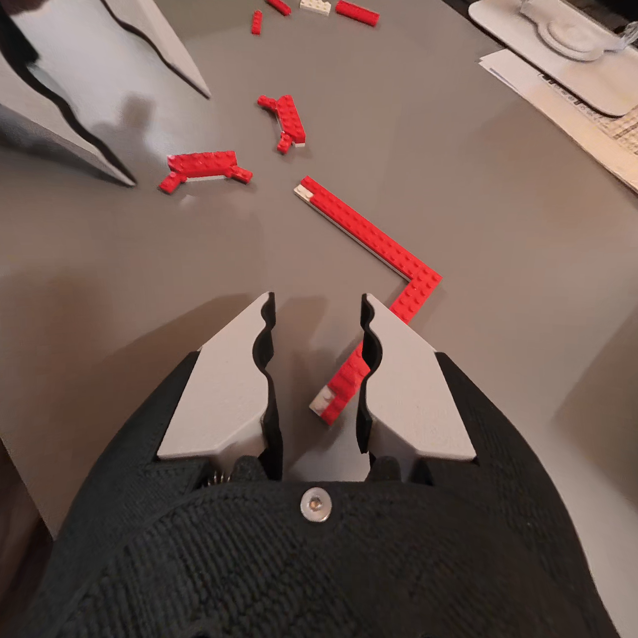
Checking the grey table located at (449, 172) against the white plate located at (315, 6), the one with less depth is the grey table.
